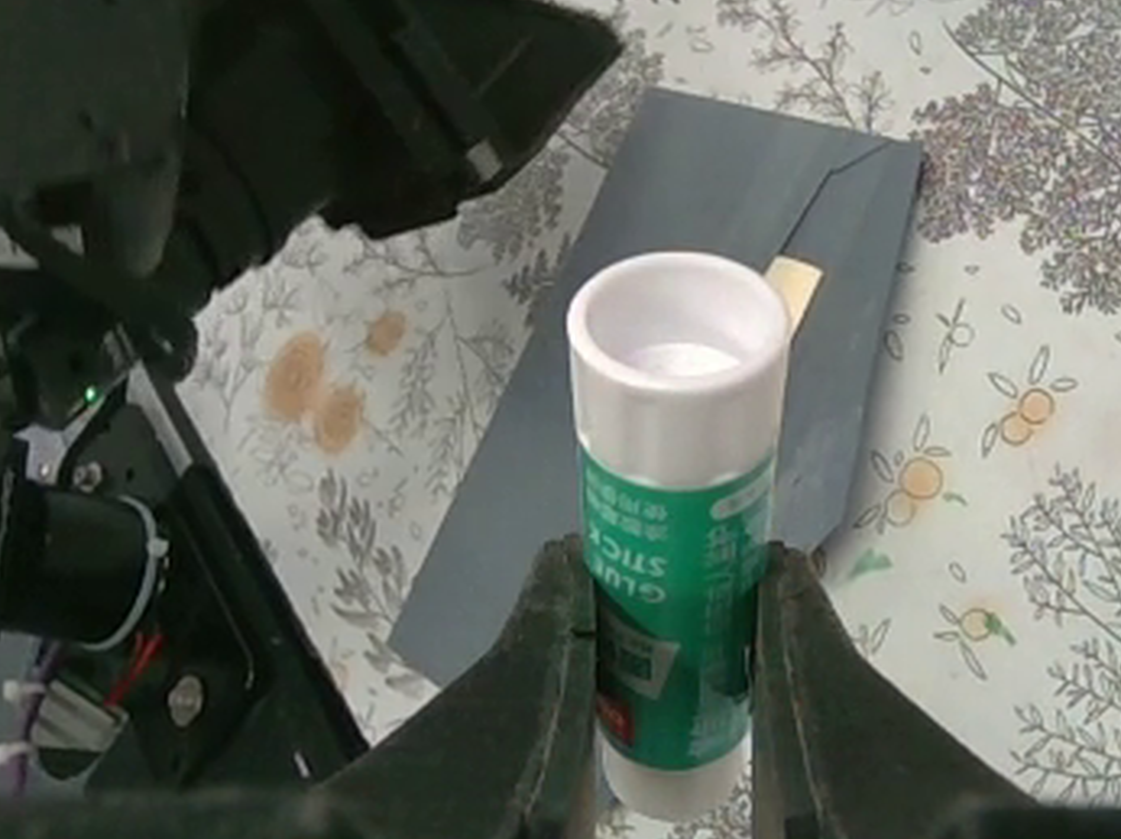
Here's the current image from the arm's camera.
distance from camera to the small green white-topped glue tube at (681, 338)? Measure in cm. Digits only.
11.8
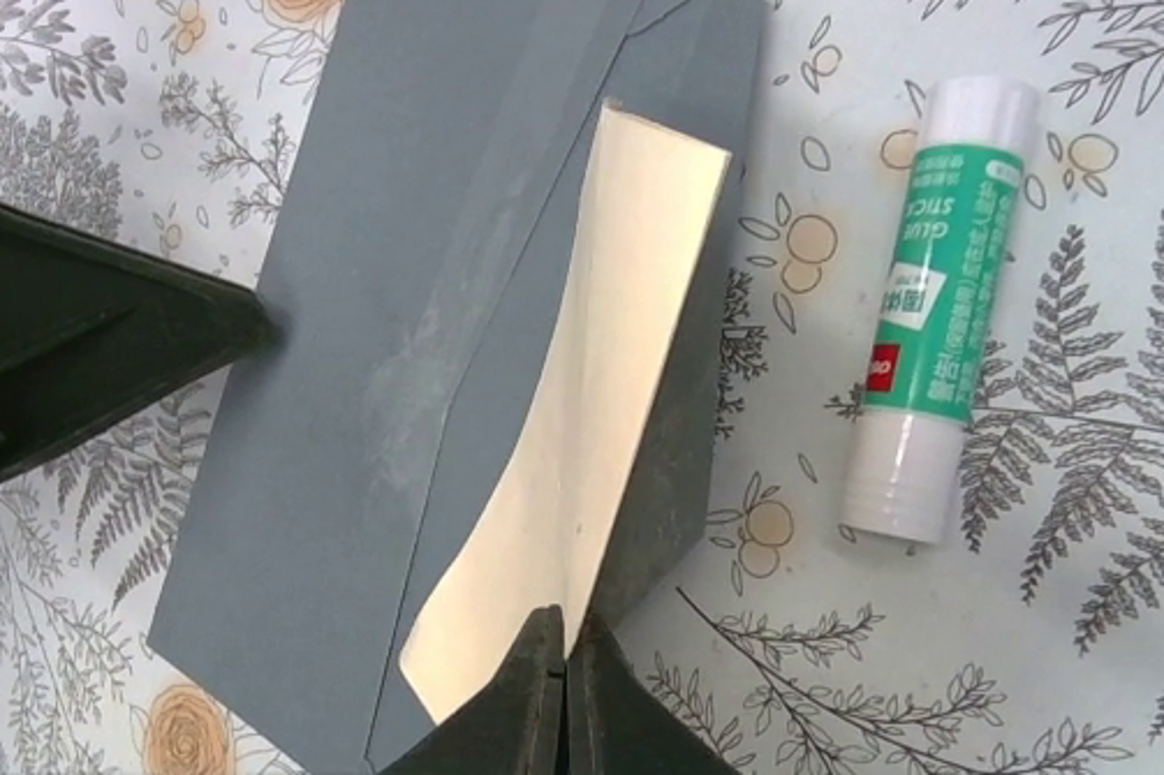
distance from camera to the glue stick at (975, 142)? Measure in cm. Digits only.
15.7
